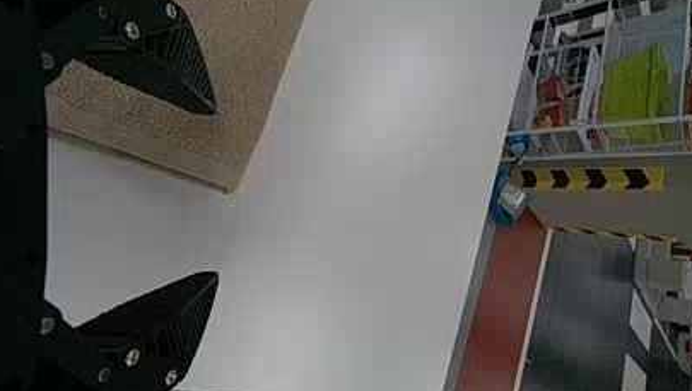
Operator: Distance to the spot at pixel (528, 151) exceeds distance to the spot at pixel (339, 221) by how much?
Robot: 1.56 meters.
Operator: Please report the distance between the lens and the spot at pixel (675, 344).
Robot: 7.93 meters.
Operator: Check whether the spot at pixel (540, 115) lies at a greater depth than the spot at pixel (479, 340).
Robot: No.
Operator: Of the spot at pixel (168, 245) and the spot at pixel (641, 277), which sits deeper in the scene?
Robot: The spot at pixel (641, 277).
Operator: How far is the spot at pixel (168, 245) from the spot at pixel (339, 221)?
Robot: 0.16 meters.
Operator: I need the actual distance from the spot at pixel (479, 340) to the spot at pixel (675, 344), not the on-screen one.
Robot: 8.97 meters.
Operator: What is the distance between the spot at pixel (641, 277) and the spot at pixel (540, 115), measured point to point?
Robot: 5.43 meters.
